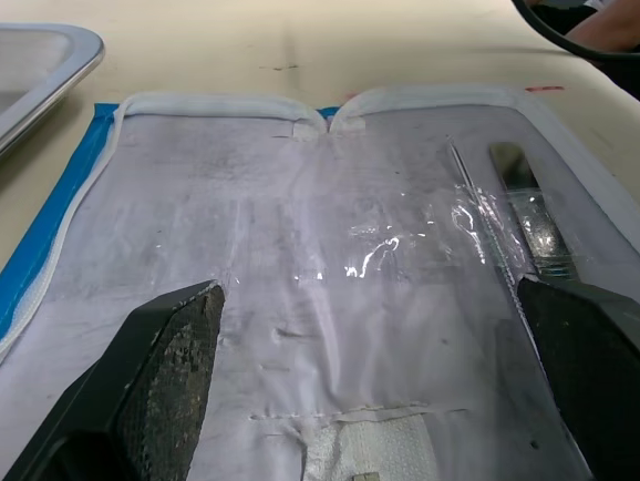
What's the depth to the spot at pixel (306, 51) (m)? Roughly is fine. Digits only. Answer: 0.23
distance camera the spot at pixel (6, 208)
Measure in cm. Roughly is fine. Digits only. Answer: 14
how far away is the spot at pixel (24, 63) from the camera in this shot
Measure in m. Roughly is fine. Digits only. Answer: 0.21
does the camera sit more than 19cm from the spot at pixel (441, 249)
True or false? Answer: False.
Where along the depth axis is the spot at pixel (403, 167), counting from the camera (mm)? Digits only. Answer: 144
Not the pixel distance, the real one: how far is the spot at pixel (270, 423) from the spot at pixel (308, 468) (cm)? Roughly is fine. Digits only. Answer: 1
